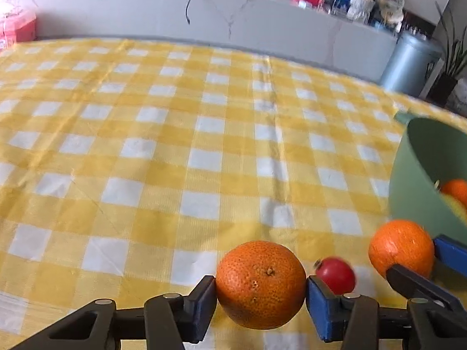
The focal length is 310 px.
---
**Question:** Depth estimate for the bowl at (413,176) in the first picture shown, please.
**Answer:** 22 cm

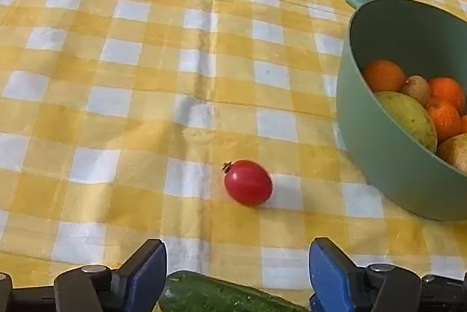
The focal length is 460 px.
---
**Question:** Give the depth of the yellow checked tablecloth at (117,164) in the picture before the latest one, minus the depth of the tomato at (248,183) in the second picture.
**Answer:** -4 cm

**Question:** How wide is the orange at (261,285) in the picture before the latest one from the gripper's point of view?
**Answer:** 4 cm

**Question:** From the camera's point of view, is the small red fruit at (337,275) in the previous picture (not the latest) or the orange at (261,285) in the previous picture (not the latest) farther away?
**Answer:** The small red fruit

